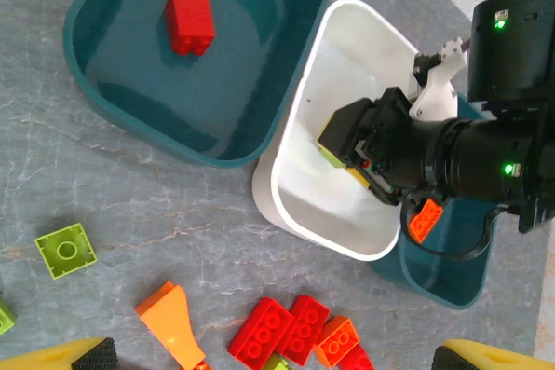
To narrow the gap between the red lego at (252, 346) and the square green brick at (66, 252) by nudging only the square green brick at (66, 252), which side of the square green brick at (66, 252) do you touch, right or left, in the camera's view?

left

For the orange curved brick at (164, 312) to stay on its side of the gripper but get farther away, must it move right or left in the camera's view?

left

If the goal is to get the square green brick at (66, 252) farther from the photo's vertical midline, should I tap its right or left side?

right

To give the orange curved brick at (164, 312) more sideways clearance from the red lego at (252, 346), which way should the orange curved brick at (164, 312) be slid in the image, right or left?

left

